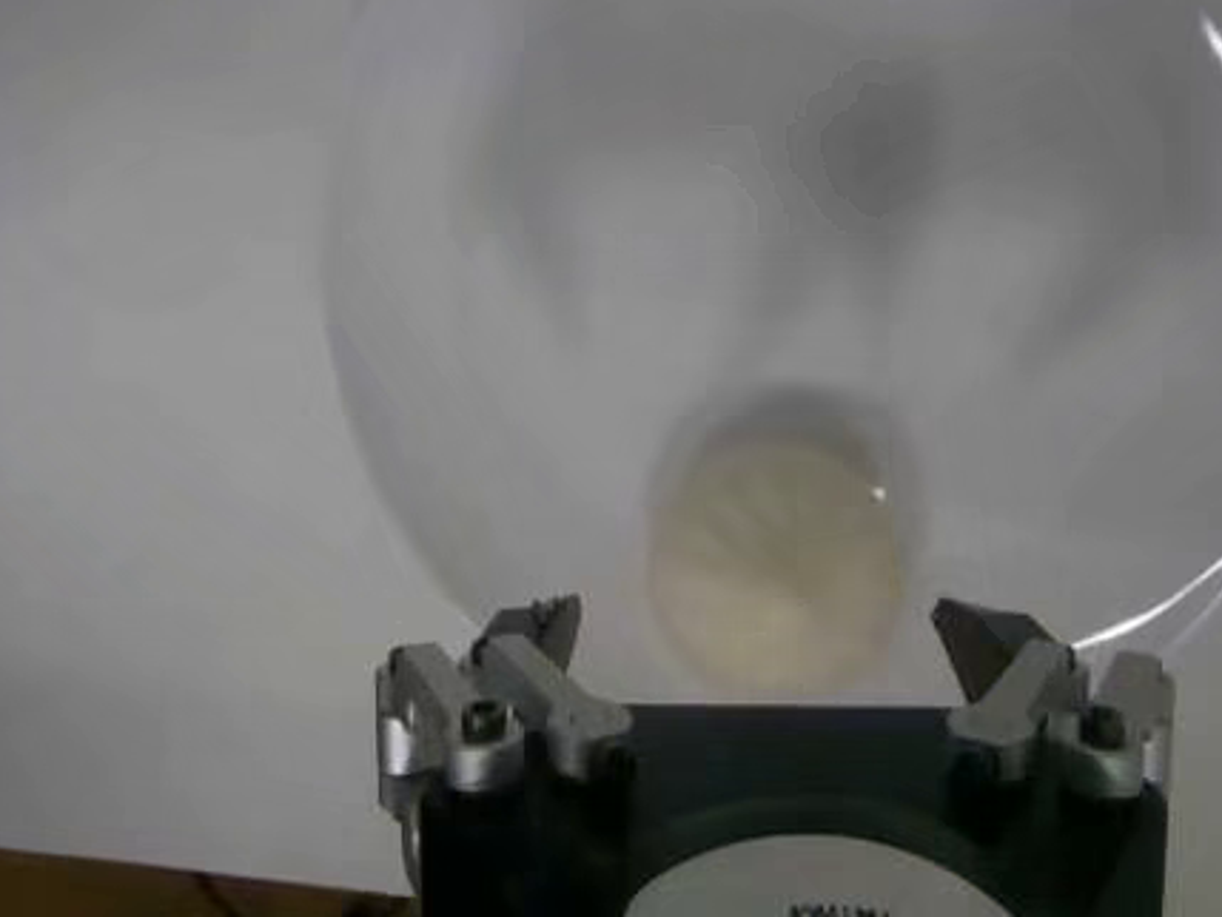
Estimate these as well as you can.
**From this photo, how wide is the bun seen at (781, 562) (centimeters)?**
8.5 centimeters

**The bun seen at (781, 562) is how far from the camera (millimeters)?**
309 millimeters

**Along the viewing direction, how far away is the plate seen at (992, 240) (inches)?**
11.7 inches

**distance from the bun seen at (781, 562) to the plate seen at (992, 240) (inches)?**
4.9 inches

